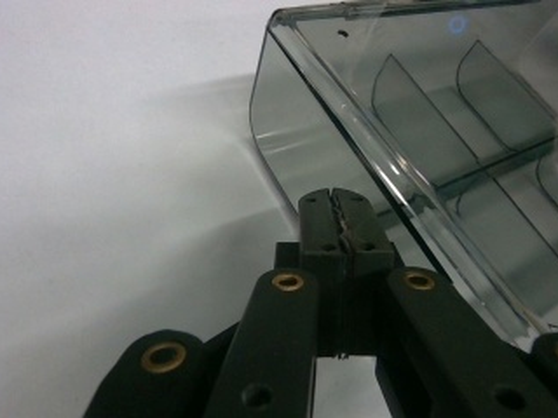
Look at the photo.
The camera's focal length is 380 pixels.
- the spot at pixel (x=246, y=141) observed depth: 145 mm
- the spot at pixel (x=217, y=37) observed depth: 170 mm
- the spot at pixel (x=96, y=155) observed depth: 126 mm
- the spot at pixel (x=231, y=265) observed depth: 119 mm
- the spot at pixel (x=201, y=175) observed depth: 132 mm
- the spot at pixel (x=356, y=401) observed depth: 108 mm
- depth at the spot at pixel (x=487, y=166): 184 mm
